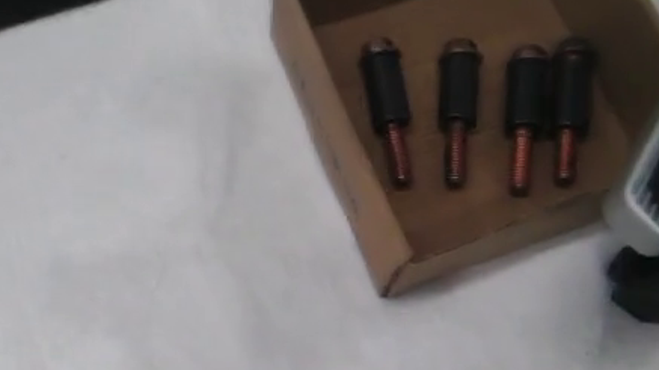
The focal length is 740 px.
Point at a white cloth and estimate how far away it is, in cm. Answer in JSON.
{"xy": [11, 284], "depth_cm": 30.8}
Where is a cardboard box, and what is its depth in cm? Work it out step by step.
Pixel: (334, 148)
Edge pixels: (314, 139), (656, 12)
Apparent span = √((656 - 314)² + (139 - 12)²) = 365 px
True span ≈ 16.3 cm
Distance from the camera = focal length · true span / apparent span = 740 · 16.3 / 365 = 33.0 cm
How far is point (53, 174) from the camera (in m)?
0.32
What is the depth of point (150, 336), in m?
0.31
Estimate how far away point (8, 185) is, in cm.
31.5
